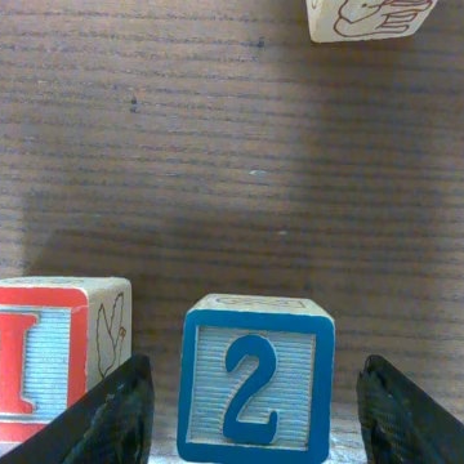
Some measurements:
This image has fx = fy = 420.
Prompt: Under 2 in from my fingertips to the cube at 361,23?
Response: no

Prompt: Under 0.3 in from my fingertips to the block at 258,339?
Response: no

